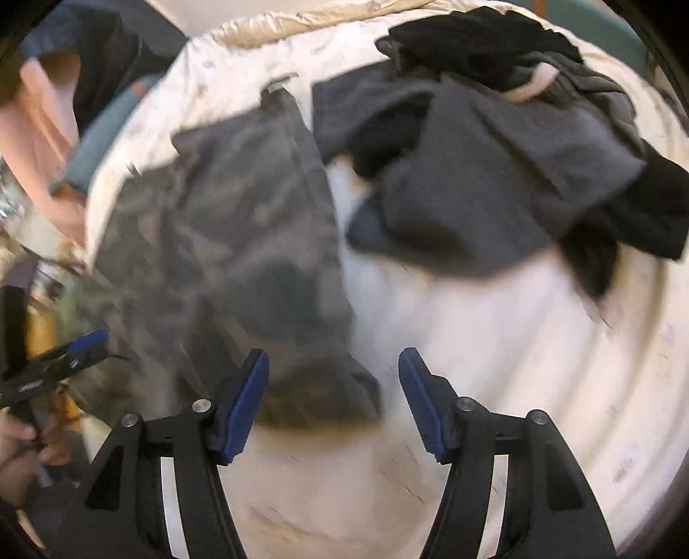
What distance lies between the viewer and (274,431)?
7.48 inches

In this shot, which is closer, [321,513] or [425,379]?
[425,379]

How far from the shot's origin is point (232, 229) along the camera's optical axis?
0.879 feet

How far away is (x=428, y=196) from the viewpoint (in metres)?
0.188

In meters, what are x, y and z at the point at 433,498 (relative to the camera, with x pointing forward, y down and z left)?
(0.130, 0.147, -0.067)

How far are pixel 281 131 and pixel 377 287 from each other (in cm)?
24.5

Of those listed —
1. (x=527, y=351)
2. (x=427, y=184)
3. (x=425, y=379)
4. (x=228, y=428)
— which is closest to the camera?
(x=228, y=428)

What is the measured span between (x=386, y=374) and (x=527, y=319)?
0.371 feet

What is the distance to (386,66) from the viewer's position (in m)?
0.278

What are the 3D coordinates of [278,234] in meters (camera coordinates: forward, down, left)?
(0.242, -0.049, 0.054)

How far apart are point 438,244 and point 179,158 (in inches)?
16.59

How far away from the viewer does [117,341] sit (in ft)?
0.918

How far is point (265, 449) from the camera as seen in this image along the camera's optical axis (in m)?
0.190

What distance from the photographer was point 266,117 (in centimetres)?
33.3

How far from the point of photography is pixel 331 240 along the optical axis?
0.228m

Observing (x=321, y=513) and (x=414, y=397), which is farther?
(x=321, y=513)

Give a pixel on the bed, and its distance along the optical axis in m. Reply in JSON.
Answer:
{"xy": [495, 366], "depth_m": 0.153}

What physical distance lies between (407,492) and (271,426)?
0.119 metres

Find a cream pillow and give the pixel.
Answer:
(301, 19)
